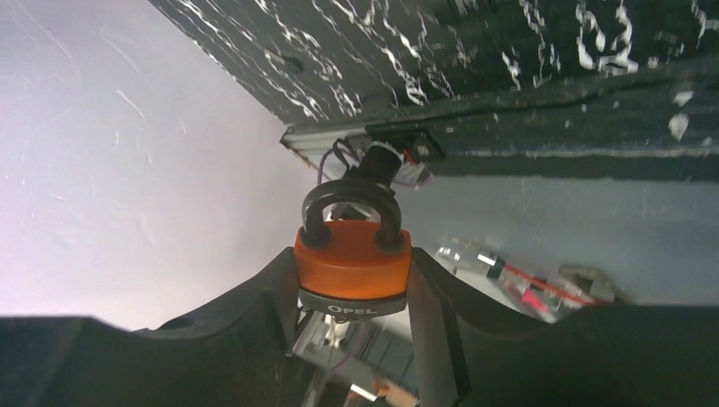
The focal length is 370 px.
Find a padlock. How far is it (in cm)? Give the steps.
Position in the image: (353, 253)
Edges: (294, 249), (410, 249)
Span in pixels = 410 - 294 = 116 px
Actual span ≈ 4.3 cm
Distance from the camera = focal length * actual span / span in pixels = 370 * 4.3 / 116 = 13.7 cm
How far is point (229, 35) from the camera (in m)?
0.561
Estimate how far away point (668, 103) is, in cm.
31.3
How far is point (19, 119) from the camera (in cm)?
55.7
